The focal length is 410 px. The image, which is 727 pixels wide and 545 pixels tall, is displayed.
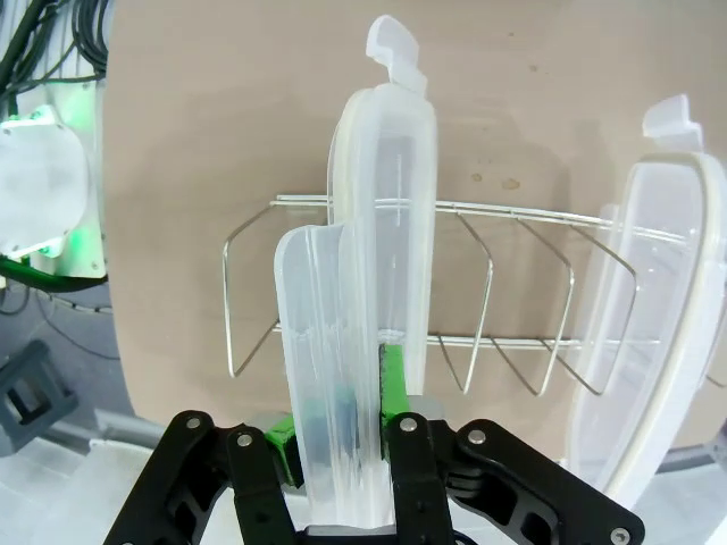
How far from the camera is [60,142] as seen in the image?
351 mm

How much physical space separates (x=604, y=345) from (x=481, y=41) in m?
0.21

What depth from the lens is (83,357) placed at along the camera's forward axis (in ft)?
4.43

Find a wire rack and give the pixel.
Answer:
(511, 211)

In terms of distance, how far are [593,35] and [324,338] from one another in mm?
261

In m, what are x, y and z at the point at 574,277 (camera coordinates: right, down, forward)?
(0.146, -0.003, 0.262)

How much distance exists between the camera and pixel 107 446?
4.669 feet

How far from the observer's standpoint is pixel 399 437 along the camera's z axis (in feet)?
0.32

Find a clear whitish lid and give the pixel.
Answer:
(381, 227)

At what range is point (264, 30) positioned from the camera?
0.729ft

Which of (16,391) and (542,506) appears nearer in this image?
(542,506)

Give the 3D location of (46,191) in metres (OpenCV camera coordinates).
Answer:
(-0.331, -0.094, 0.333)

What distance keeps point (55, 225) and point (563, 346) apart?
1.698ft

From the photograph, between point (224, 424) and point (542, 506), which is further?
point (224, 424)

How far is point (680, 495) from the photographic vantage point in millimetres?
1235

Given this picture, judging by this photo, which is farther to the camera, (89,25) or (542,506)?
(89,25)

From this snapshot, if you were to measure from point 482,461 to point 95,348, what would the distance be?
1637 mm

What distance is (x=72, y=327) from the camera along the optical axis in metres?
1.31

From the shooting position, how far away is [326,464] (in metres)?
0.12
